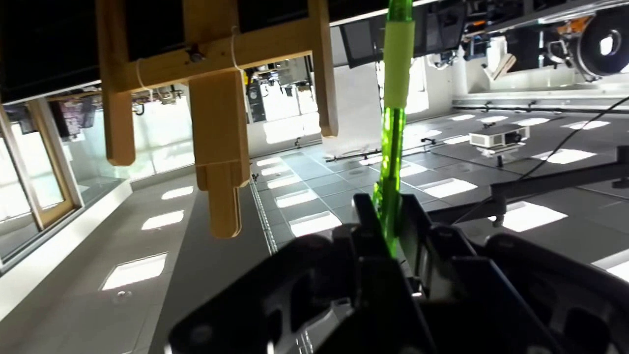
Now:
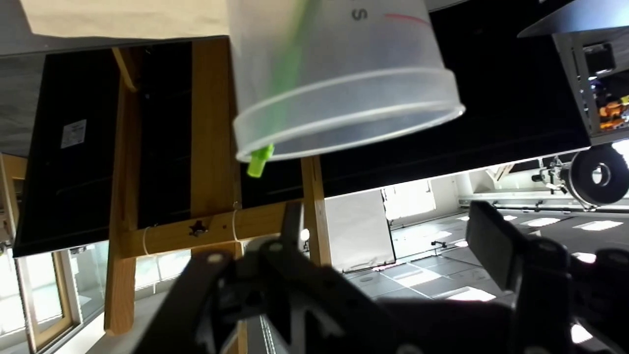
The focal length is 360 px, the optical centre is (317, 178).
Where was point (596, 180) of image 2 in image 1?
[604, 51]
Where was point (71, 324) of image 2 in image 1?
[73, 207]
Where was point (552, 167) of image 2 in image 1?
[560, 40]
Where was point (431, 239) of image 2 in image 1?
[421, 136]
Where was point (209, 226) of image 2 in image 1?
[206, 54]
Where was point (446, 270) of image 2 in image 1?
[433, 164]
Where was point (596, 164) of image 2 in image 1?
[608, 31]
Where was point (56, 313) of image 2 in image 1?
[58, 200]
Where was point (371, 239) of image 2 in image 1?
[364, 127]
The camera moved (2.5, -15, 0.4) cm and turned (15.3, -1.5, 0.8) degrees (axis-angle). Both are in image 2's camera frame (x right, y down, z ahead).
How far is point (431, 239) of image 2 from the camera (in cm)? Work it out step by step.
Same point in image 1: (421, 136)
Lens distortion: small
With the camera's turn undone = (421, 136) rotated by (-15.3, 1.5, -0.8) degrees = (432, 231)
Parallax in y = 231 - 239 = -8 px, too small to triangulate
Depth: about 771.7 cm
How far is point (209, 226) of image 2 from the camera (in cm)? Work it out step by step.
Same point in image 1: (206, 54)
Lens distortion: small
With the camera's turn undone = (206, 54) rotated by (-15.3, 1.5, -0.8) degrees = (221, 157)
Parallax in y = 157 - 226 = -69 px
Pixels from centre = 157 - 178 = -21 px
Depth = (focal length * move down - pixels from centre * move ahead) / parallax = (360 * (-15) - (-21) * 0.4) / (-69) = (-5400 - (-8.4)) / (-69) = -5391.6 / (-69) = 78.1 cm
